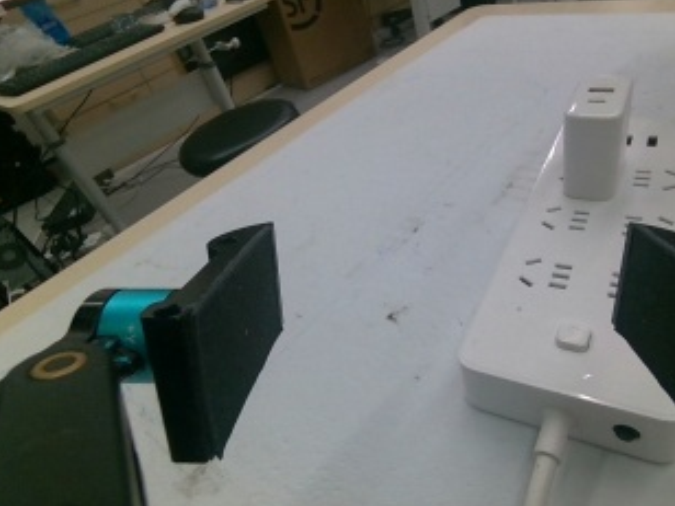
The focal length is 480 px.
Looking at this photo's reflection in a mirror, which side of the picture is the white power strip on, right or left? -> Left.
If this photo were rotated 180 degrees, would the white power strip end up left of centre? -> Yes.
